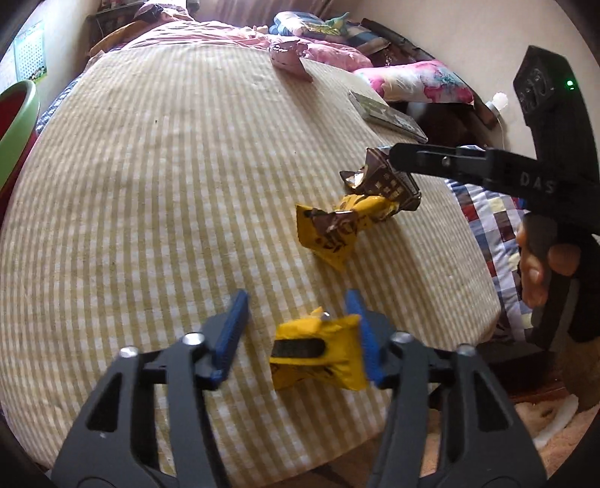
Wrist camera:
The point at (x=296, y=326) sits 10.0cm from the camera.
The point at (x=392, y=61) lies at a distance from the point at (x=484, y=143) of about 98.4cm.
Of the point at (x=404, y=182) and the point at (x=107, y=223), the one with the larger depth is the point at (x=404, y=182).
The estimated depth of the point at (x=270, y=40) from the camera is 103.4cm.
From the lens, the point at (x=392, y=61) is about 128.6cm away.
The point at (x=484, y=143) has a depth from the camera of 86.1cm.
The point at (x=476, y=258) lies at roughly 23.9cm from the camera.
